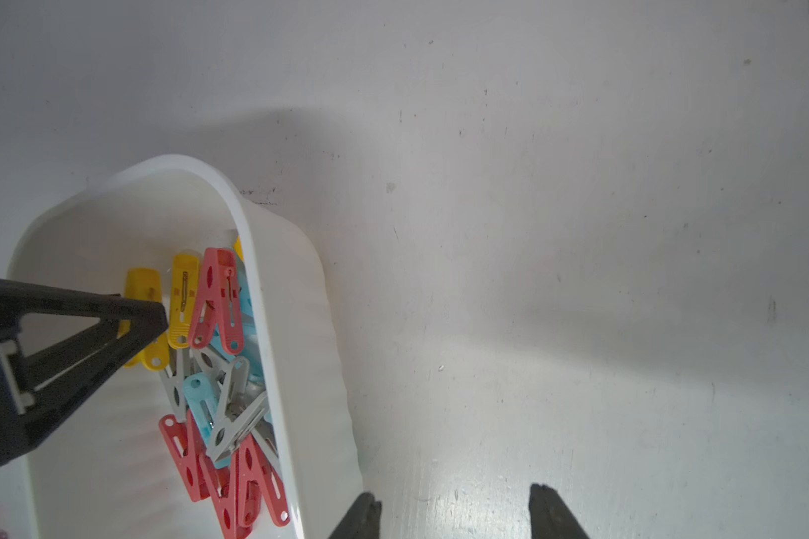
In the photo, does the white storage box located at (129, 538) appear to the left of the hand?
yes
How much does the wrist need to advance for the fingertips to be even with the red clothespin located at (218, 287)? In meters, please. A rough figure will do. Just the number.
0.11
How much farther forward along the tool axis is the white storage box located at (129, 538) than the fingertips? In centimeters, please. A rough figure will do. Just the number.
5
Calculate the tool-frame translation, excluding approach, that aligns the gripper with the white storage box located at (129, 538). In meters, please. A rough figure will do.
0.17 left / 0.11 down
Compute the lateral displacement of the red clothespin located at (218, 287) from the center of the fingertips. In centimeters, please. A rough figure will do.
12 left
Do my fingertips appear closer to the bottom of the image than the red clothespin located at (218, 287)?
yes
